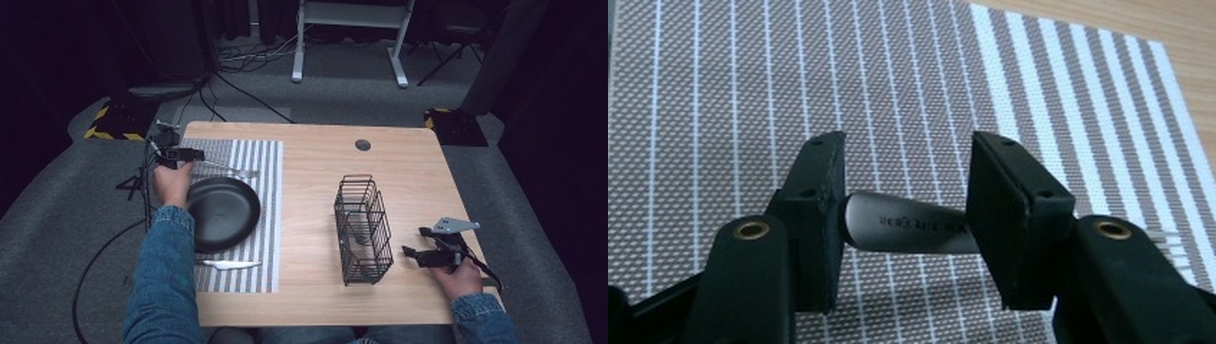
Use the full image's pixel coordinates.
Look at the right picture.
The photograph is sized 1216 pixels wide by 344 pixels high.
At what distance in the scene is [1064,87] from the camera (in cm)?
22.0

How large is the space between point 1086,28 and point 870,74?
148 millimetres

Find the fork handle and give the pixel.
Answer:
[905, 227]

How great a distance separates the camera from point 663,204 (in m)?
0.12

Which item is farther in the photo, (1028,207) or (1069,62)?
(1069,62)

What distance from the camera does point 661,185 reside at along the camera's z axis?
124mm

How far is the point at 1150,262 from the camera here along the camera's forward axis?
0.226ft

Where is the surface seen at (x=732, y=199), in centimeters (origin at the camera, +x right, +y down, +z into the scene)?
(-6.0, 0.9, 13.2)

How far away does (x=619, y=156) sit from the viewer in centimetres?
12.2

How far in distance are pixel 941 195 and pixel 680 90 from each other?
0.10m

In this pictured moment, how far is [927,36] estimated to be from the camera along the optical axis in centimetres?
19.2

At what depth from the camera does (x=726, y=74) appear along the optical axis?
0.14 meters

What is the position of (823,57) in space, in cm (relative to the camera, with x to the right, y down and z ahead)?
(-3.6, -4.7, 16.5)

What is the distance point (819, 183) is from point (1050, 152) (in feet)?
0.47

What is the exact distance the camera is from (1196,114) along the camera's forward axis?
0.871 ft

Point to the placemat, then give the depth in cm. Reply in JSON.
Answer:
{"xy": [769, 70], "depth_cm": 15.3}

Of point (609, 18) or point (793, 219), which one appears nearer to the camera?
point (793, 219)

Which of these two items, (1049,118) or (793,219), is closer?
(793,219)

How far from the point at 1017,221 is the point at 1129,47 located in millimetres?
225
